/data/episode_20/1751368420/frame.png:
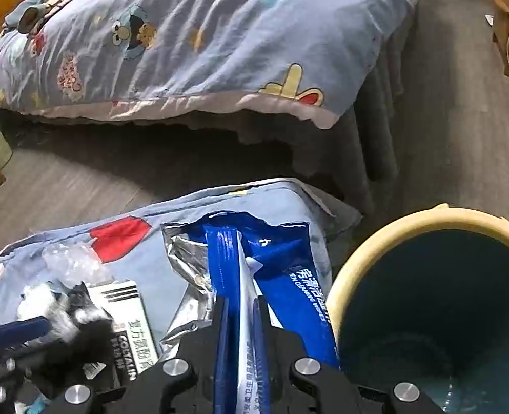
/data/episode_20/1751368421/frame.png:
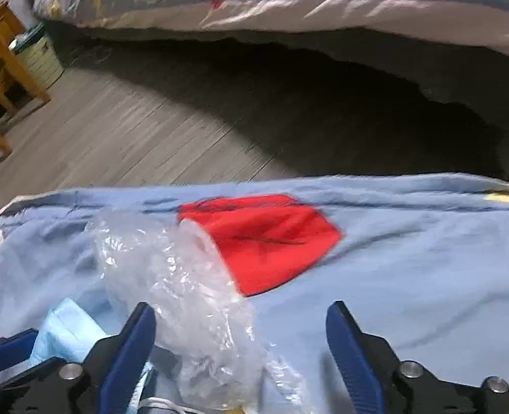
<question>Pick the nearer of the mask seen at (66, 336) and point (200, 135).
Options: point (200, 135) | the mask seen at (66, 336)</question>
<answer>the mask seen at (66, 336)</answer>
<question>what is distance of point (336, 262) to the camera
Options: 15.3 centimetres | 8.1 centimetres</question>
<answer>15.3 centimetres</answer>
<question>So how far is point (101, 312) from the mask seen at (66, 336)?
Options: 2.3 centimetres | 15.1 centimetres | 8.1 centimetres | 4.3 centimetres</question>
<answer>4.3 centimetres</answer>
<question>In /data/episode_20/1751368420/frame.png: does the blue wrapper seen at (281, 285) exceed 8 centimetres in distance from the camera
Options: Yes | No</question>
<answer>Yes</answer>
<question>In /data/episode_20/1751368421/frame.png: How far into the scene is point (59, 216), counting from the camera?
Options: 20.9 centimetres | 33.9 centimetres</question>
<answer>20.9 centimetres</answer>
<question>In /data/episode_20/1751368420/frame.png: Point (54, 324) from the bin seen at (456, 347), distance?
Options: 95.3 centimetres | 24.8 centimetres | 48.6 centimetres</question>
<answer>48.6 centimetres</answer>
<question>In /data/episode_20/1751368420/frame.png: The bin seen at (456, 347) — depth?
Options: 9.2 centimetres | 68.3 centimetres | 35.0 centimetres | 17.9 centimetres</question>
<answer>35.0 centimetres</answer>
